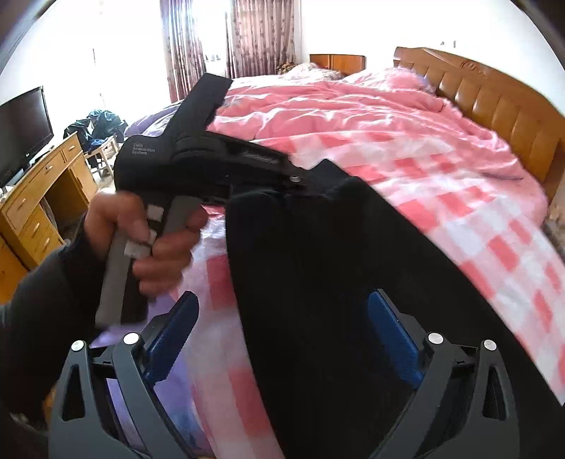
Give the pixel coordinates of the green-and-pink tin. I can't find the green-and-pink tin in this picture.
Camera-to-pants at pixel (335,282) range in cm? 18 centimetres
Find a crumpled pink quilt and give the pixel. (335,105)
How far apart are the surface at (140,308) and the surface at (125,82) in real space, point to point in cm? 421 centimetres
